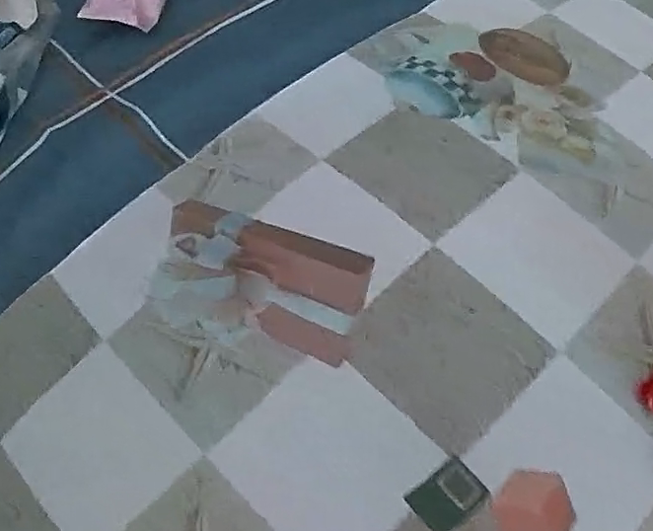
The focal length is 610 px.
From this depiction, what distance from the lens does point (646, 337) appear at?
0.221m

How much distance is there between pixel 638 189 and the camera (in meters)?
0.259

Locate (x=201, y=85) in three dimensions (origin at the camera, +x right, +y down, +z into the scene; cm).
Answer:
(-6.5, -9.7, 30.8)

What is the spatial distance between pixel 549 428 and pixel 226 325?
0.421ft

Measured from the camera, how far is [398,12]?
1.092ft

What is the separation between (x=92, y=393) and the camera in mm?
222

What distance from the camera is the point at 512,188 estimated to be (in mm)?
261

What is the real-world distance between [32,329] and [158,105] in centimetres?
13.2

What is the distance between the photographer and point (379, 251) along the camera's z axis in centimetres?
24.7

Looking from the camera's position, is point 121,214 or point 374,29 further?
point 374,29

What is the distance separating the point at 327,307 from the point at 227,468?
0.072 metres

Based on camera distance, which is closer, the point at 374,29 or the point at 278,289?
the point at 278,289

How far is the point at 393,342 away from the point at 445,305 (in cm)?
2.6

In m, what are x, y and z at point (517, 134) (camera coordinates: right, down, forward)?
(0.089, -0.066, 0.278)

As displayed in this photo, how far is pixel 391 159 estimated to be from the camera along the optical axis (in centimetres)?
27.2

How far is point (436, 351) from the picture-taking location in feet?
0.729

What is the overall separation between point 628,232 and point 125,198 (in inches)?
8.91

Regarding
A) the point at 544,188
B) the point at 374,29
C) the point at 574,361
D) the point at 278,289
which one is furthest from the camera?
the point at 374,29

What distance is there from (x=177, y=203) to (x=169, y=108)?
0.066 m

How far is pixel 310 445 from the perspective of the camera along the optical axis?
8.12 inches

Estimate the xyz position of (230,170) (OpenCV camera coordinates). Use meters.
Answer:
(-0.044, -0.044, 0.274)

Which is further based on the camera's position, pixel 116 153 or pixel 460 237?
pixel 116 153

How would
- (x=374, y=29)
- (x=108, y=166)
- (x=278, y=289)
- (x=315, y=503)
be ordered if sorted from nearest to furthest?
(x=315, y=503) → (x=278, y=289) → (x=108, y=166) → (x=374, y=29)
